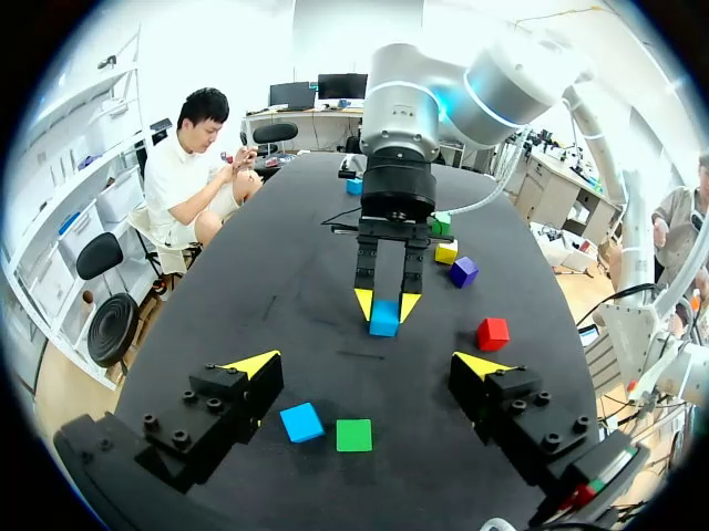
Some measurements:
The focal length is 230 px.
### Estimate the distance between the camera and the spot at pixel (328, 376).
0.23 m

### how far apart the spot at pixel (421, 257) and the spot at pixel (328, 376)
0.16 m

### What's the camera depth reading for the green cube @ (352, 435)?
0.16 m

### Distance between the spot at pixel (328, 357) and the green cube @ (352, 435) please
0.10 m

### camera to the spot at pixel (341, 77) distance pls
2.08 m

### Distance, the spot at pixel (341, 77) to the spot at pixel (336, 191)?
2.65 m

